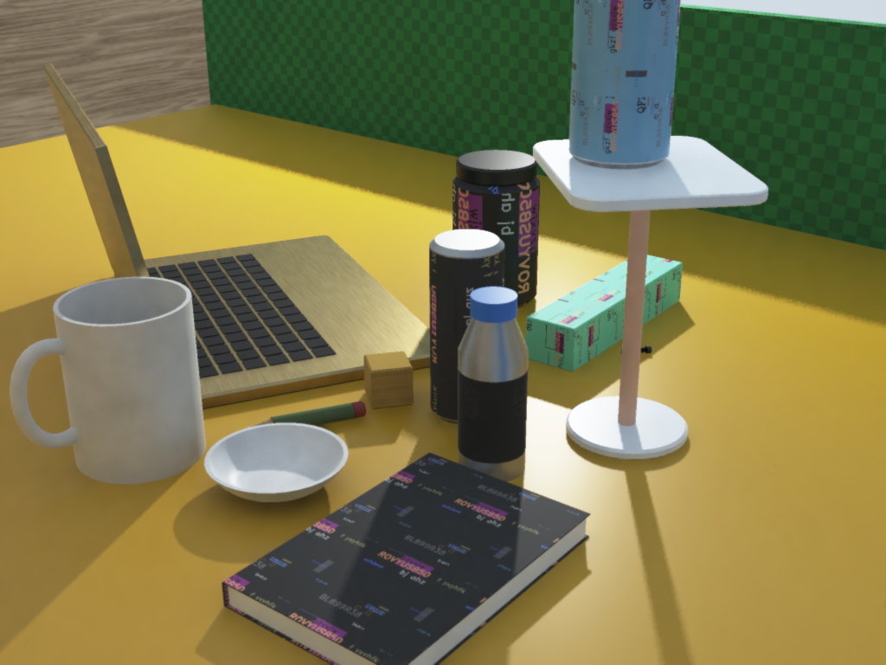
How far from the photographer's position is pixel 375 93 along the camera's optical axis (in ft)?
5.272

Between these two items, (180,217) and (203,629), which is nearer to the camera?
(203,629)

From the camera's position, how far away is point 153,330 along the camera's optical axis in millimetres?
732

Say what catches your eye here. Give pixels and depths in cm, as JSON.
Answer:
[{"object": "laptop", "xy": [253, 293], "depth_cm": 104.7}, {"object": "marker", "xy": [321, 415], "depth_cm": 83.5}]

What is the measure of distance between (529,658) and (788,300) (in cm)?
56.9

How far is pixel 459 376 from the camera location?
75.0cm

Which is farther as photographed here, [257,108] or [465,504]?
[257,108]

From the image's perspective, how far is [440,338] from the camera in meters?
0.817

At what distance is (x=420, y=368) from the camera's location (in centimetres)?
92.7

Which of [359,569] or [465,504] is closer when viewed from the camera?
[359,569]

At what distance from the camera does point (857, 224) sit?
119.9 centimetres

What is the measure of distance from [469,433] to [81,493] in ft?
0.840

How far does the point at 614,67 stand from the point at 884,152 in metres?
0.557

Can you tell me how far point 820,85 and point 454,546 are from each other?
741 mm

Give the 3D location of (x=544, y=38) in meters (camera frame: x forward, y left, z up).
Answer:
(1.390, -0.122, 0.353)

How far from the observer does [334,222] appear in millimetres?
1280

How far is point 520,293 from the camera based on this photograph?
1.035 metres

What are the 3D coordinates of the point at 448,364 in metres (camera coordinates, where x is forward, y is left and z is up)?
(0.821, -0.004, -0.022)
